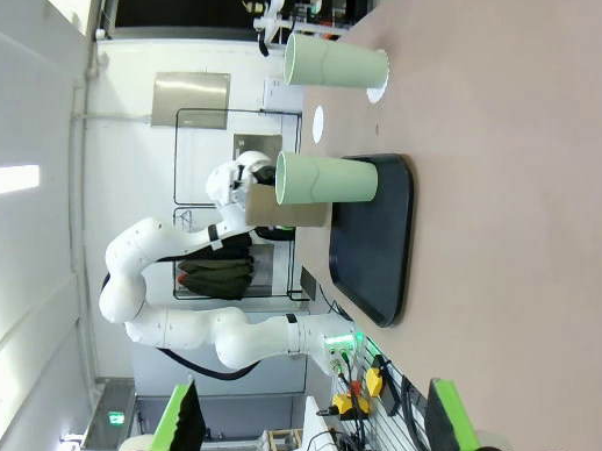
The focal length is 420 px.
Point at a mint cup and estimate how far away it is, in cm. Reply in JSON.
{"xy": [305, 179], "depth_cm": 63.2}
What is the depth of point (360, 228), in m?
0.750
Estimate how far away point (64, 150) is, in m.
3.390
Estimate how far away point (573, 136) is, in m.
0.278
